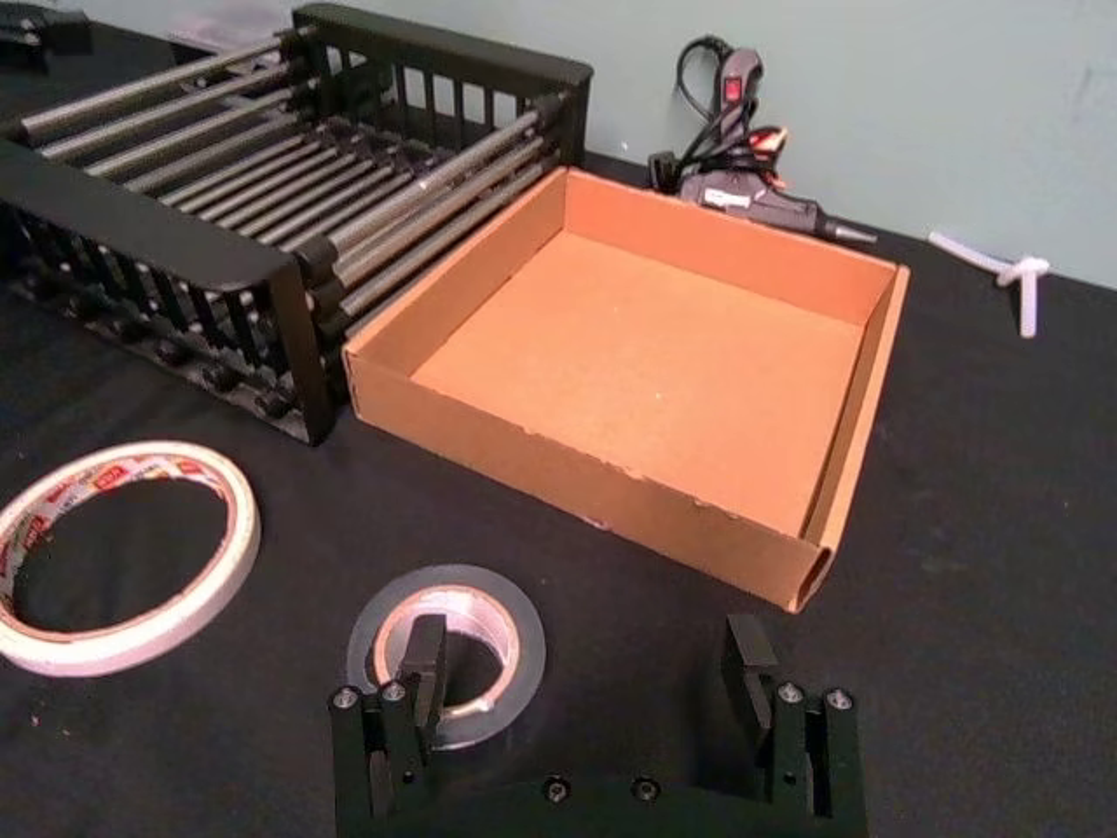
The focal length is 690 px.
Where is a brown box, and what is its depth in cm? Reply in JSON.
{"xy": [660, 365], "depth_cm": 34.3}
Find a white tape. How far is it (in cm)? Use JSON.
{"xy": [107, 650], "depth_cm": 21.6}
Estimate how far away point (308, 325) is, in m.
0.257
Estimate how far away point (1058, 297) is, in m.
0.409
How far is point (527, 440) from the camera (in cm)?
25.8
